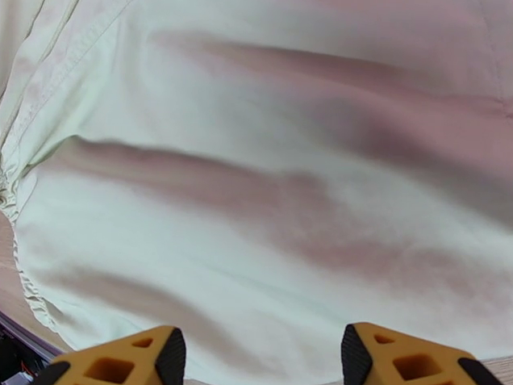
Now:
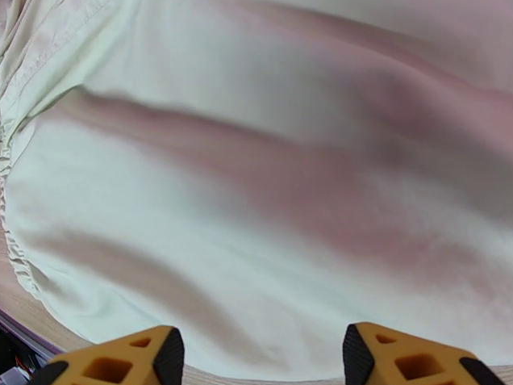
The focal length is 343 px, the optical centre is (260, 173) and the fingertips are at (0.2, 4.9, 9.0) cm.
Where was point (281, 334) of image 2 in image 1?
[277, 345]
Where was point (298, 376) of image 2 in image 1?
[298, 383]
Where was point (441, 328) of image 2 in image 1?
[424, 330]
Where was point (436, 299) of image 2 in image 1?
[414, 303]
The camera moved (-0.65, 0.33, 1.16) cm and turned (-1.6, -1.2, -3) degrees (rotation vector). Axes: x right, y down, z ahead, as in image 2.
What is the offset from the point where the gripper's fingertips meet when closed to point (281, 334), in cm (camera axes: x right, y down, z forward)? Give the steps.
Match in image 1: (277, 345)
Lens distortion: too large to triangulate
Estimated depth ~ 17.6 cm
Right of the camera ~ 1.2 cm
Down from the camera ~ 9.1 cm
Offset = (right, down, depth) - fingertips = (1.2, 9.1, 17.6) - (0.2, 4.9, 9.0) = (1.0, 4.2, 8.6) cm
Between the fingers? no
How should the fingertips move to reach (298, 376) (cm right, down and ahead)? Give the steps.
Match in image 1: (298, 383)
Lens distortion: too large to triangulate
Estimated depth ~ 17.7 cm
Right of the camera ~ 2.3 cm
Down from the camera ~ 12.3 cm
Offset = (right, down, depth) - fingertips = (2.3, 12.3, 17.7) - (0.2, 4.9, 9.0) = (2.1, 7.4, 8.7) cm
Between the fingers? no
